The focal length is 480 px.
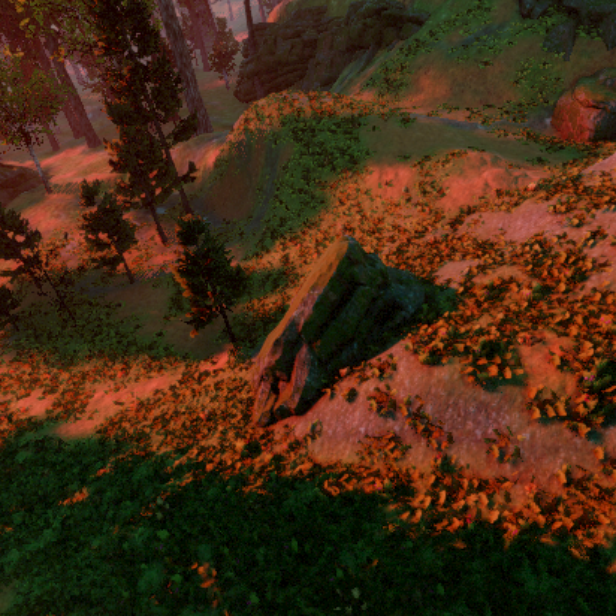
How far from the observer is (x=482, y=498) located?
9620 mm

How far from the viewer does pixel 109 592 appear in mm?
11020

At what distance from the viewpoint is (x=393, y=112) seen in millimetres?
29036

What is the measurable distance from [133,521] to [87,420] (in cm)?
771

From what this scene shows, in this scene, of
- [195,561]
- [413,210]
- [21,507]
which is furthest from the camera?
[413,210]

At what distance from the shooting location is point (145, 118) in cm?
3041

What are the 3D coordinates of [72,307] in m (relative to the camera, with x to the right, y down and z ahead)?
(-13.63, 0.05, 27.00)

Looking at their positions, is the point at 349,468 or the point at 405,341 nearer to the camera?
the point at 349,468

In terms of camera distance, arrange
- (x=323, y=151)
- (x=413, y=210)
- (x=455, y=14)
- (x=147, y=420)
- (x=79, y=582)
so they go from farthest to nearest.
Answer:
(x=455, y=14) > (x=323, y=151) > (x=413, y=210) > (x=147, y=420) > (x=79, y=582)

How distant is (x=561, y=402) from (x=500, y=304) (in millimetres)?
3731

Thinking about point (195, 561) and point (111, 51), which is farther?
point (111, 51)

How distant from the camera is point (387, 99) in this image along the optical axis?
33.9 metres

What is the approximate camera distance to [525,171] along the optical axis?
2370 cm

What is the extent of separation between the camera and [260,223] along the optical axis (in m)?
31.6

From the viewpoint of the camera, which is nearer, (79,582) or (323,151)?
(79,582)

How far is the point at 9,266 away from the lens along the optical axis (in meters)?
33.2

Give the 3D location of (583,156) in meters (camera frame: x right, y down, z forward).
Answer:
(13.03, -7.04, 24.41)

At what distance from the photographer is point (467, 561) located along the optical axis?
8697 mm

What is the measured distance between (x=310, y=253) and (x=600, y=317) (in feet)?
50.7

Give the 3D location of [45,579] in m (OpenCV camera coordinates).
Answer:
(-7.14, 7.39, 11.93)

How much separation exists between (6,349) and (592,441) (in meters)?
27.3

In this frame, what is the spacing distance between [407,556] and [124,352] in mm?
17820

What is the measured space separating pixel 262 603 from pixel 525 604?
491 cm
